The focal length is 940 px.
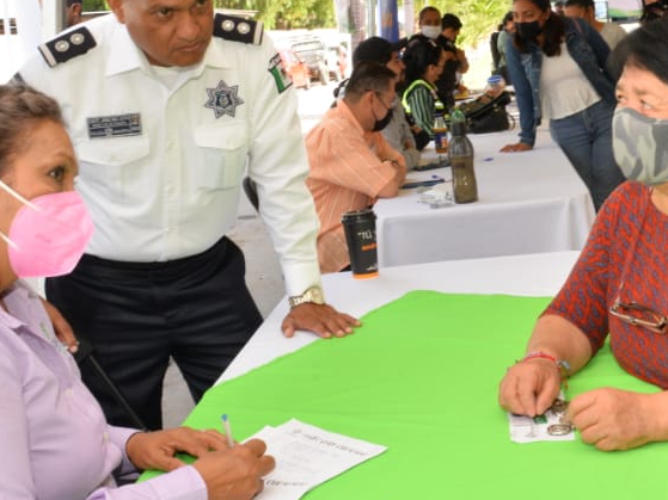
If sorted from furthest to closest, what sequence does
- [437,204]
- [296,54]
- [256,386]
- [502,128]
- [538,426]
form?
[296,54], [502,128], [437,204], [256,386], [538,426]

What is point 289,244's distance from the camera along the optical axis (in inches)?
101

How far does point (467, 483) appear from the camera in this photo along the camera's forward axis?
4.56 ft

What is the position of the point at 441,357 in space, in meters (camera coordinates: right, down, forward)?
(0.23, 0.23, 1.96)

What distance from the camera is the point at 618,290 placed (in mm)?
1831

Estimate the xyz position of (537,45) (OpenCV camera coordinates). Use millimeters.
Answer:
(1260, -1266, 5719)

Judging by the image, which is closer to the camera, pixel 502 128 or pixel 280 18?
pixel 502 128

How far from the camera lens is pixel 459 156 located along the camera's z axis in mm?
3772

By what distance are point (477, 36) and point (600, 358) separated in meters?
32.9

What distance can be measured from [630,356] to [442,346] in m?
0.43

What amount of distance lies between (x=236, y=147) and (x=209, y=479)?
1347 mm

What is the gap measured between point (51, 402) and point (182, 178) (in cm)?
116

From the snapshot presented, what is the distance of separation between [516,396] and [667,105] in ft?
2.10

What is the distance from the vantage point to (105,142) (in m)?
2.51

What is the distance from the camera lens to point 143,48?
2.47 meters

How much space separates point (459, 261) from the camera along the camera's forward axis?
275 centimetres

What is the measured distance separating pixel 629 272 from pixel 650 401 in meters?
0.43

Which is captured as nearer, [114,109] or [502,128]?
[114,109]

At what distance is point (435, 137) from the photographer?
247 inches

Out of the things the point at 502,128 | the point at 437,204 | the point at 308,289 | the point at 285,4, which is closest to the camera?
the point at 308,289

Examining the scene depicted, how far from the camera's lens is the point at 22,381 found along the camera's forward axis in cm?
141

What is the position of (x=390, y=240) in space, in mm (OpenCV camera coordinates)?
(226, -37, 3708)
